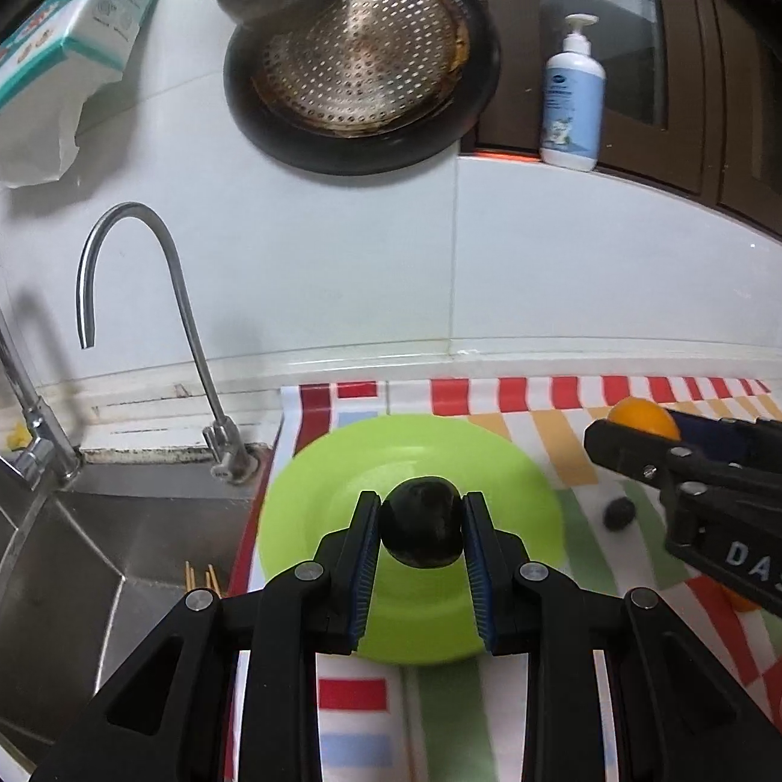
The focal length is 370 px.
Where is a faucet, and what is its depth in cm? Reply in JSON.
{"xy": [236, 465], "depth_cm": 31.4}
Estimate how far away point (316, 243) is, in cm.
30.3
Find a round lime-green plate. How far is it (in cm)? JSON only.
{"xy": [419, 622], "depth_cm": 19.8}
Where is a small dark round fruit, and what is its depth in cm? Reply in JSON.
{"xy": [423, 511], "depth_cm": 10.9}
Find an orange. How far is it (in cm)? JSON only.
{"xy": [636, 414], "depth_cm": 14.1}
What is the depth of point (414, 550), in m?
0.109
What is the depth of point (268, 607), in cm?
6.0
